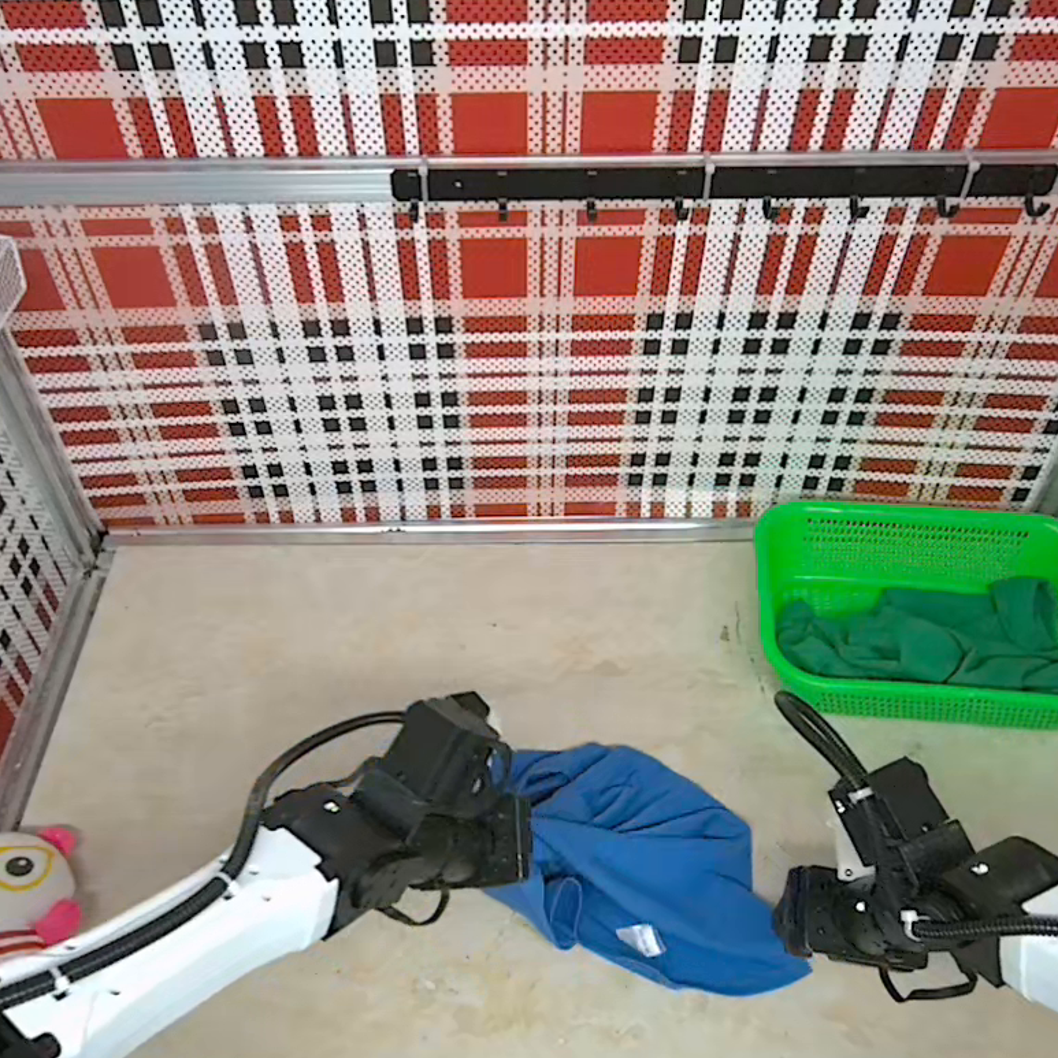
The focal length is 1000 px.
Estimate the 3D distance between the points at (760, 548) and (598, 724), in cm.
26.9
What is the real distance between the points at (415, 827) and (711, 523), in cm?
77.0
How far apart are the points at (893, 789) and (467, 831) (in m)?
0.293
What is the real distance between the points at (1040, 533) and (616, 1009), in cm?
70.0
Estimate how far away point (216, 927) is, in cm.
51.5
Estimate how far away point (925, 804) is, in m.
0.674
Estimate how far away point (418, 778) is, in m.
0.638
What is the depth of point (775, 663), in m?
1.010
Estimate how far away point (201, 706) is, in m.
1.086
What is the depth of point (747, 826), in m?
0.972
